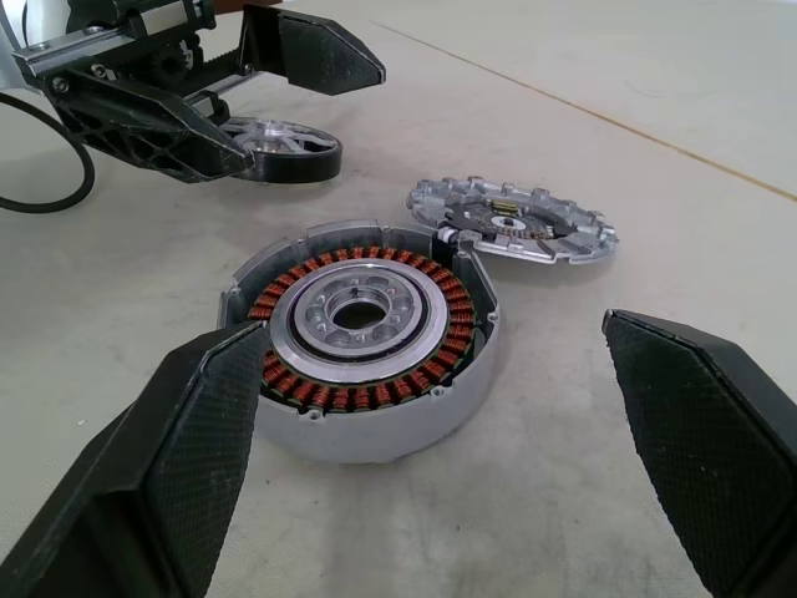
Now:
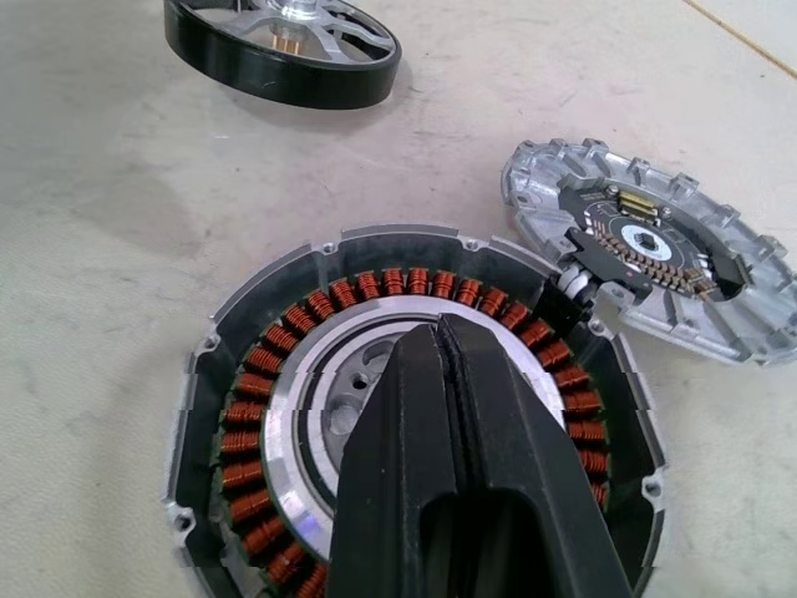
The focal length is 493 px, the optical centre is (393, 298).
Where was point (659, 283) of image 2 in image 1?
[508, 235]
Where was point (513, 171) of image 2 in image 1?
[413, 192]
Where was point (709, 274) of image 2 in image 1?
[551, 234]
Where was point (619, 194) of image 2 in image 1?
[492, 203]
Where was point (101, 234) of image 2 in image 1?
[157, 275]
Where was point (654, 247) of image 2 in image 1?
[513, 224]
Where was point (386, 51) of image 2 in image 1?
[332, 146]
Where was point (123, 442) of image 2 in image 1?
hidden
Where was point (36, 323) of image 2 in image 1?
[123, 324]
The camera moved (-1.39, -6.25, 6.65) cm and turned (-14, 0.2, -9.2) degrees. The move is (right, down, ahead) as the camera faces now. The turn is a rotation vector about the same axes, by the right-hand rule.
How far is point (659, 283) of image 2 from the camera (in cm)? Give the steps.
In image 1: (508, 235)
Lens distortion: small
Corrected for the turn = (508, 235) rotated by (14, -0.2, 9.2) degrees = (532, 128)
Shift in y = 128 - 283 = -155 px
Pixels from centre = 128 - 298 = -170 px
Depth = (focal length * move down - pixels from centre * move ahead) / shift = (493 * (-6.25) - (-170) * 6.65) / (-155) = (-3081.25 - (-1130.5)) / (-155) = -1950.75 / (-155) = 12.6 cm
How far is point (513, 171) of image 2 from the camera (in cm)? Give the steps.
In image 1: (413, 192)
Lens distortion: small
Corrected for the turn = (413, 192) rotated by (14, -0.2, 9.2) degrees = (441, 62)
Shift in y = 62 - 171 = -109 px
Pixels from centre = 62 - 298 = -236 px
Depth = (focal length * move down - pixels from centre * move ahead) / shift = (493 * (-6.25) - (-236) * 6.65) / (-109) = (-3081.25 - (-1569.4)) / (-109) = -1511.85 / (-109) = 13.9 cm
